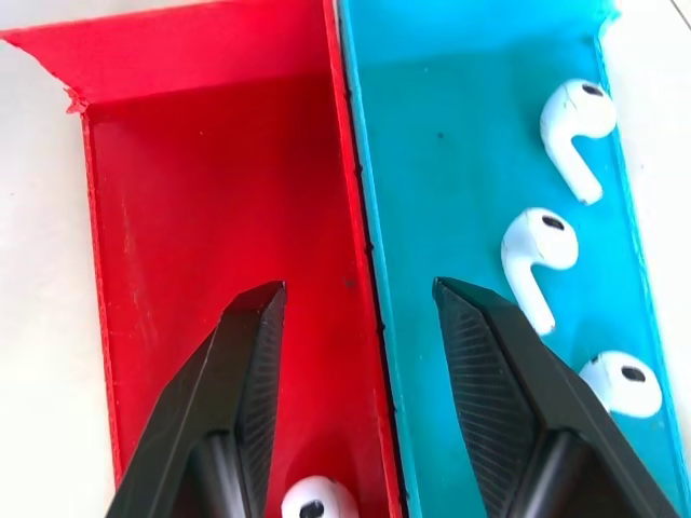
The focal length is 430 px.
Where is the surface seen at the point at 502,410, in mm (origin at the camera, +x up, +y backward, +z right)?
(-24, -66, 26)

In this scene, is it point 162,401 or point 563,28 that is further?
point 563,28

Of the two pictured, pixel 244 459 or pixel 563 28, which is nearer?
pixel 244 459

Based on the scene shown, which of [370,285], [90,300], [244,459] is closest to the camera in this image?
[244,459]

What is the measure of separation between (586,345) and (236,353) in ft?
0.422

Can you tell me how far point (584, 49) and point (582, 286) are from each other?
0.287 ft

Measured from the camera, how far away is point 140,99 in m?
0.146

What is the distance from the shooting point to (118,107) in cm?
14.6

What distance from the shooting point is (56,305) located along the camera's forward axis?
0.137 meters

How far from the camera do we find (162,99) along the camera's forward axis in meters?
0.146

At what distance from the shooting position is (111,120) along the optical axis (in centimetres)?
14.5

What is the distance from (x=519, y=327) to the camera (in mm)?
71

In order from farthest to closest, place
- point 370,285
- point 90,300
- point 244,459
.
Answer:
point 90,300, point 370,285, point 244,459

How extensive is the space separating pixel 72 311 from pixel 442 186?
129 millimetres

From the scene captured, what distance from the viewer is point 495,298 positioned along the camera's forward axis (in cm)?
8.1

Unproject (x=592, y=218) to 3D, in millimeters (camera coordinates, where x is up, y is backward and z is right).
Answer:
(14, -152, 91)

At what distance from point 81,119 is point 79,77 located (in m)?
0.013

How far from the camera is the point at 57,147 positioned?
14.0 centimetres

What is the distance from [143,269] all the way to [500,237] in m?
0.119

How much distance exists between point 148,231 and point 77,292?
30 millimetres

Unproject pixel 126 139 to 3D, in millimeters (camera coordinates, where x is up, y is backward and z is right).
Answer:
(40, -145, -73)

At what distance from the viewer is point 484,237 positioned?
143mm

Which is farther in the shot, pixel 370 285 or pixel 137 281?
pixel 137 281
